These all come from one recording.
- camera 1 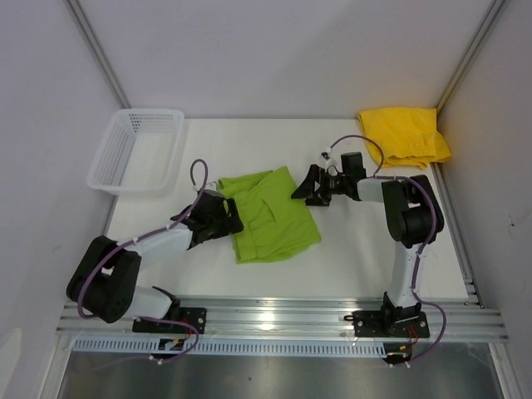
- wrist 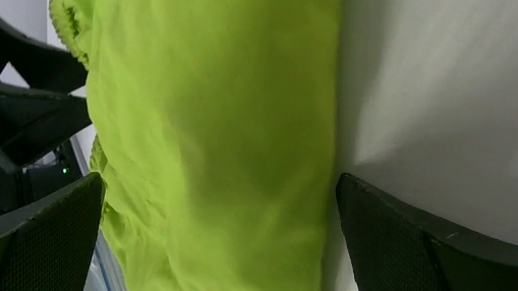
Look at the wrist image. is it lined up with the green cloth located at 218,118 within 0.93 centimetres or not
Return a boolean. False
